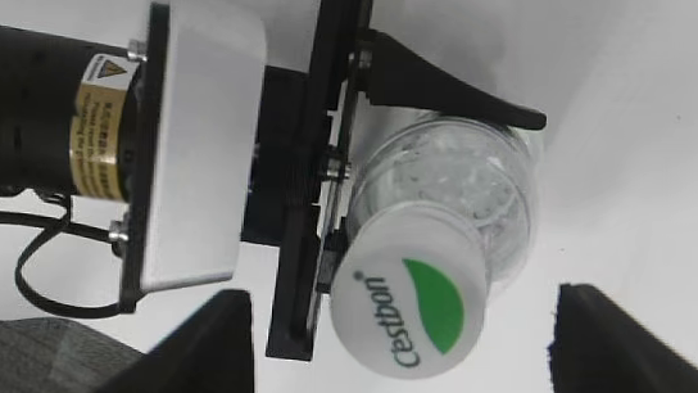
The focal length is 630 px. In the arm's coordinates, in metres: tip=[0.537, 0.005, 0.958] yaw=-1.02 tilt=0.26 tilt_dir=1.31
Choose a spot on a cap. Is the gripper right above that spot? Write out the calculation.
Cap: at (411, 305)
Spot straight below the gripper: (410, 321)
Gap right in the picture ≈ 0.001 m
Gap up in the picture ≈ 0.003 m
Picture right, in the arm's axes = (cos(yaw), sin(yaw)) = (cos(-1.02), sin(-1.02)) = (0.523, -0.852)
Picture up, in the arm's axes = (-sin(yaw), cos(yaw)) = (0.852, 0.523)
Move = gap right × picture right + gap up × picture up = 0.001 × (0.523, -0.852) + 0.003 × (0.852, 0.523) = (0.003, 0.001) m
Goal = tip + move = (0.537, 0.005) + (0.003, 0.001) = (0.540, 0.006) m
Distance to move = √(0.003² + 0.001²) = 0.003 m
Lined up (within 0.02 m)? 0.003 < 0.02, so yes
